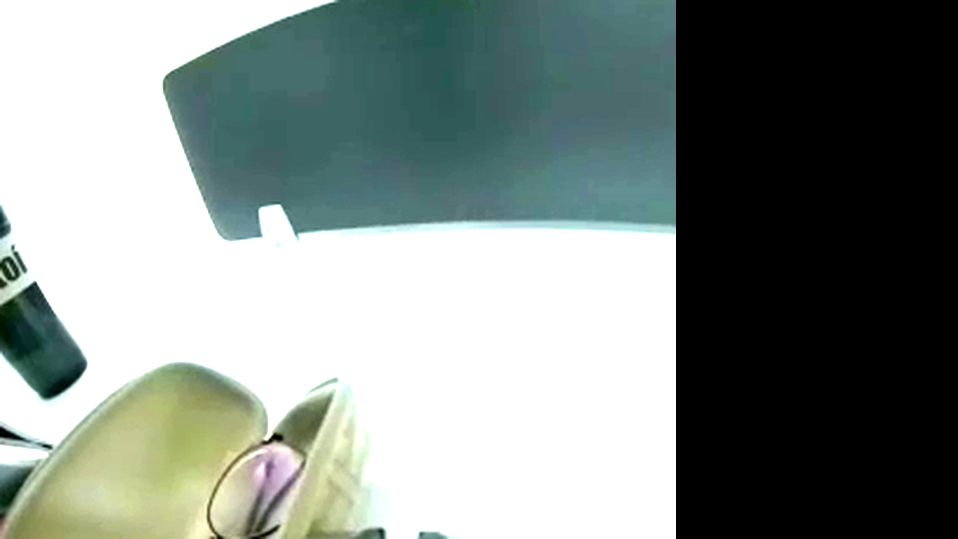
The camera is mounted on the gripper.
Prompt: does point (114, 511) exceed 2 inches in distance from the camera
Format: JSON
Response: {"result": true}

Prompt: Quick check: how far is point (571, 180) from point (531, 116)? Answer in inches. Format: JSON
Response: {"result_in": 2.9}

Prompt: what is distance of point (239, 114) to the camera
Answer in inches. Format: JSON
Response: {"result_in": 16.6}

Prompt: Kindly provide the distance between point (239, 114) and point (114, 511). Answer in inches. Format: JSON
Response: {"result_in": 16.1}

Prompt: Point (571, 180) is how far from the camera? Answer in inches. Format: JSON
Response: {"result_in": 12.0}

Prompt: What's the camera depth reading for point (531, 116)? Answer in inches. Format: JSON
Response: {"result_in": 11.7}

